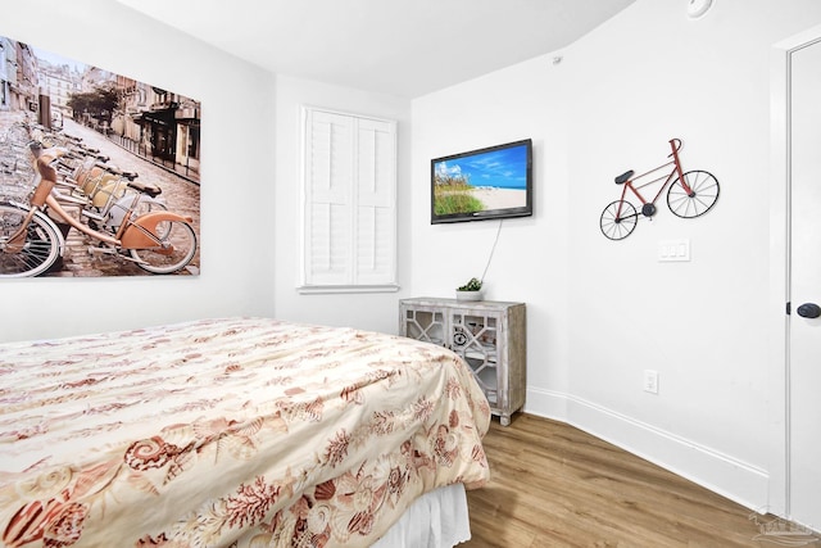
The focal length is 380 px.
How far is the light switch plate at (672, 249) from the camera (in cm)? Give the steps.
Edge pixels: (658, 250), (690, 250)
True span ≈ 17.1 cm
Span in pixels = 690 - 658 = 32 px
Distance = focal length × true span / span in pixels = 380 × 17.1 / 32 = 203.1 cm
